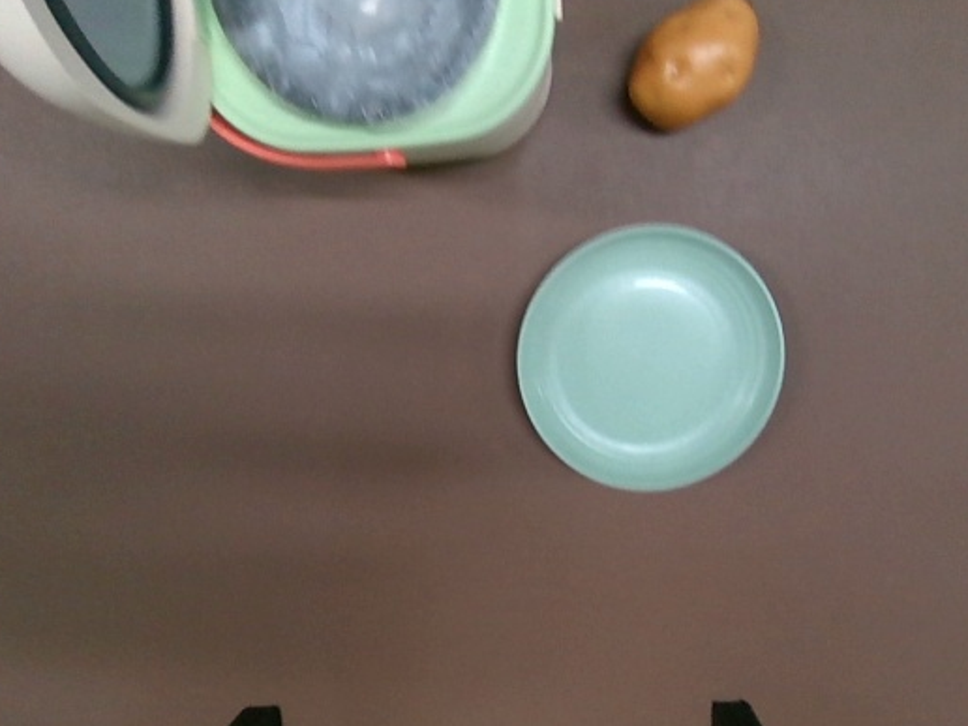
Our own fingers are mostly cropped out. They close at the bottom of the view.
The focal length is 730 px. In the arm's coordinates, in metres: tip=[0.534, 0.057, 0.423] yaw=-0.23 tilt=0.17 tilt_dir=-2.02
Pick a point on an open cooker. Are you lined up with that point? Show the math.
Open cooker: pixel (393, 79)
Going straight down, the gripper lands at: (559, 358)
Offset right in the image ≈ -0.074 m
Offset up in the image ≈ 0.168 m
Image right, in the arm's axes = (cos(yaw), sin(yaw)) = (cos(-0.23), sin(-0.23)) = (0.974, -0.228)
Image up, in the arm's axes = (-sin(yaw), cos(yaw)) = (0.228, 0.974)
Move = offset right × image right + offset up × image up = -0.074 × (0.974, -0.228) + 0.168 × (0.228, 0.974) = (-0.034, 0.181) m
New position = tip + move = (0.534, 0.057) + (-0.034, 0.181) = (0.500, 0.238) m
Distance to move = √((-0.034)² + 0.181²) = 0.184 m
Lined up (within 0.02 m)? 0.184 ≥ 0.02, so no
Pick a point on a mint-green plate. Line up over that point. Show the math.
Mint-green plate: pixel (653, 357)
Going straight down, the gripper lands at: (559, 358)
Offset right in the image ≈ 0.073 m
Offset up in the image ≈ -0.001 m
Image right, in the arm's axes = (cos(yaw), sin(yaw)) = (cos(-0.23), sin(-0.23)) = (0.974, -0.228)
Image up, in the arm's axes = (-sin(yaw), cos(yaw)) = (0.228, 0.974)
Move = offset right × image right + offset up × image up = 0.073 × (0.974, -0.228) + (-0.001) × (0.228, 0.974) = (0.071, -0.018) m
New position = tip + move = (0.534, 0.057) + (0.071, -0.018) = (0.605, 0.039) m
Distance to move = √(0.071² + (-0.018)²) = 0.073 m
Already lined up (within 0.02 m)? 0.073 ≥ 0.02, so no
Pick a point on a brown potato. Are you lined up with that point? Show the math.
Brown potato: pixel (695, 60)
Going straight down, the gripper lands at: (559, 358)
Offset right in the image ≈ 0.091 m
Offset up in the image ≈ 0.197 m
Image right, in the arm's axes = (cos(yaw), sin(yaw)) = (cos(-0.23), sin(-0.23)) = (0.974, -0.228)
Image up, in the arm's axes = (-sin(yaw), cos(yaw)) = (0.228, 0.974)
Move = offset right × image right + offset up × image up = 0.091 × (0.974, -0.228) + 0.197 × (0.228, 0.974) = (0.134, 0.171) m
New position = tip + move = (0.534, 0.057) + (0.134, 0.171) = (0.668, 0.228) m
Distance to move = √(0.134² + 0.171²) = 0.217 m
Lined up (within 0.02 m)? 0.217 ≥ 0.02, so no
